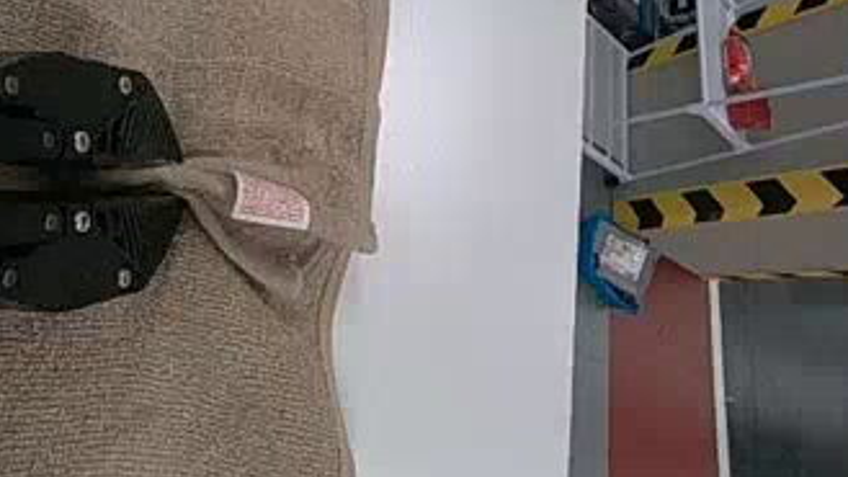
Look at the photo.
The small white label at 269,204 is how far from the camera, in mm? Roughly is fine. Tell me briefly.
=> Somewhere near 192 mm.
30 mm of clearance, enough for the small white label at 269,204?
=> Yes
